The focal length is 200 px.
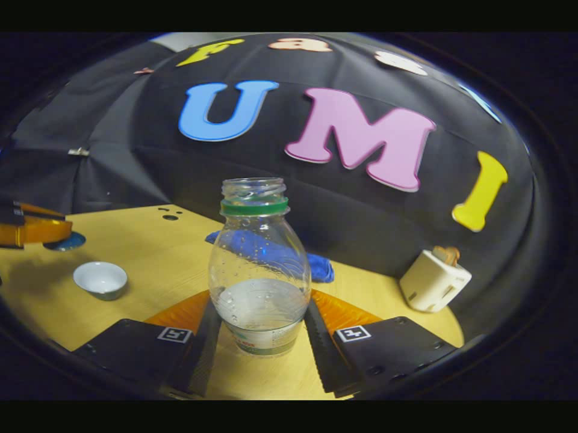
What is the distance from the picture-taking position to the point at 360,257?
578 mm

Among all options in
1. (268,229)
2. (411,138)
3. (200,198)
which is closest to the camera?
(268,229)

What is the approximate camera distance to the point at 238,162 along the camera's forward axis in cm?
55.1

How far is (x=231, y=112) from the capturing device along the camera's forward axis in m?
0.49

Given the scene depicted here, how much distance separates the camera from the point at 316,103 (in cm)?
45.6

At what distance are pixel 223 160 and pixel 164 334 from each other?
58.1 centimetres

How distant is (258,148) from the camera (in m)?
0.53

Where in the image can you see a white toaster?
(435, 279)

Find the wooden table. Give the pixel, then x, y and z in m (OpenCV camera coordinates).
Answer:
(158, 240), at (-0.337, 0.071, 0.409)

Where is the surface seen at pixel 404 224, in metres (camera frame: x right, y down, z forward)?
(0.354, 0.025, 0.509)

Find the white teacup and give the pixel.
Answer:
(100, 279)

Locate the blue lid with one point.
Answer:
[66,242]

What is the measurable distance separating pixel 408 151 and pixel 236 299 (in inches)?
22.86

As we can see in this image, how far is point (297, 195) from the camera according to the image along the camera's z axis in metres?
0.55

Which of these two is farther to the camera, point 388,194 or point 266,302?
point 388,194

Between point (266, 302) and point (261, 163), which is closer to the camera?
point (266, 302)

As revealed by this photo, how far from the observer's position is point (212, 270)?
0.308ft

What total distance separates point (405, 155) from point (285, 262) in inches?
21.37

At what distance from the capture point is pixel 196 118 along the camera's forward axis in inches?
20.23

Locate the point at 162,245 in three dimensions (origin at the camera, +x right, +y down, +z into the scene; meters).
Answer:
(-0.313, 0.083, 0.399)

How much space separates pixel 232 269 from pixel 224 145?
554 millimetres
